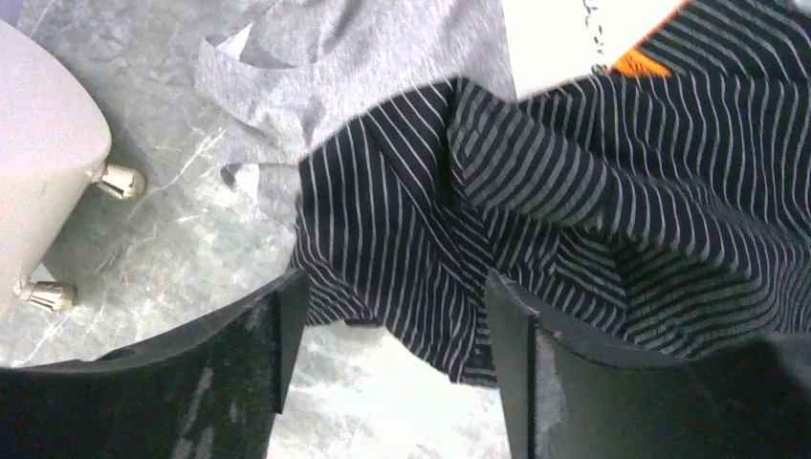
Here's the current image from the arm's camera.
Horizontal alignment with the striped cloth located at (x=618, y=190) requires moving which way, left or right? -> right
what depth is the grey fabric located at (x=336, y=53) at
(Unit: cm) -> approx. 24.6 centimeters
Which way is the grey fabric located at (x=336, y=53) from the gripper, left or right? -> left
